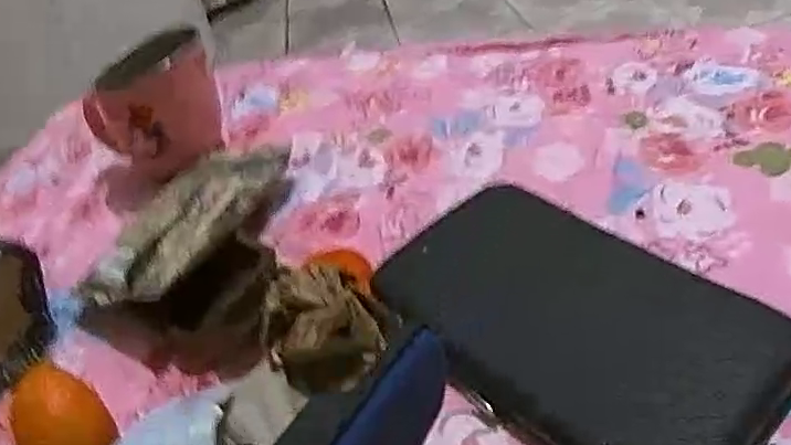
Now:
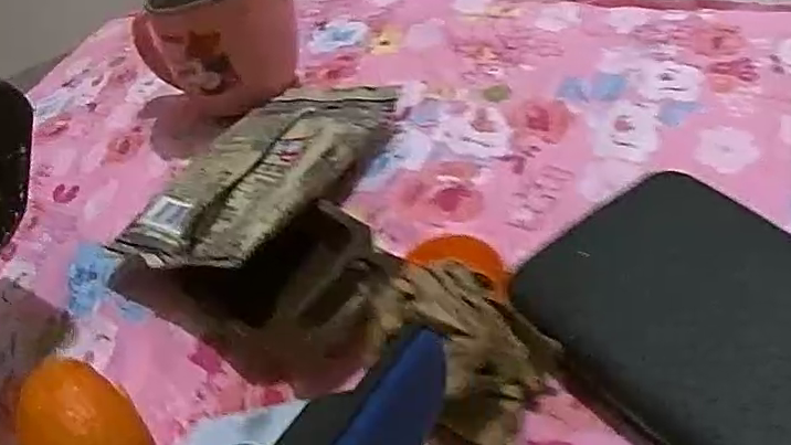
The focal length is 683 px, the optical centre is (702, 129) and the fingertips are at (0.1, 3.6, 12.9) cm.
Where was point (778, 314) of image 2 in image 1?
[573, 287]
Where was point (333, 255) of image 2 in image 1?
[247, 273]
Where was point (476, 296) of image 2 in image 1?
[339, 285]
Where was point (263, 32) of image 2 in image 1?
[190, 103]
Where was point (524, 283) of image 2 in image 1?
[382, 277]
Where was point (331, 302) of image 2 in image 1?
[247, 305]
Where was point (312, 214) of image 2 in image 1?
[229, 247]
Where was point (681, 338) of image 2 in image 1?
[495, 310]
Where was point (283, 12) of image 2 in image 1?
[205, 85]
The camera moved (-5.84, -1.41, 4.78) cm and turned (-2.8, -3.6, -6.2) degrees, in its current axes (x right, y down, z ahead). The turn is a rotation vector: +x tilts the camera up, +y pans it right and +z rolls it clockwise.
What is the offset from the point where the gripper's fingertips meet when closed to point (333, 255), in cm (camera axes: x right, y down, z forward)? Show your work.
In image 1: (247, 273)
Lens distortion: too large to triangulate
Depth by eye ~ 20.4 cm
Right of the camera ~ -12.5 cm
Down from the camera ~ 4.3 cm
Offset = (right, down, depth) - fingertips = (-12.5, 4.3, 20.4) - (0.1, 3.6, 12.9) = (-12.6, 0.7, 7.5) cm
Between the fingers? no
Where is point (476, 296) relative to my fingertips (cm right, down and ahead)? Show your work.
In image 1: (339, 285)
Lens distortion: too large to triangulate
Depth by eye ~ 17.2 cm
Right of the camera ~ -6.1 cm
Down from the camera ~ 4.5 cm
Offset = (right, down, depth) - fingertips = (-6.1, 4.5, 17.2) - (0.1, 3.6, 12.9) = (-6.2, 0.9, 4.3) cm
Between the fingers? no
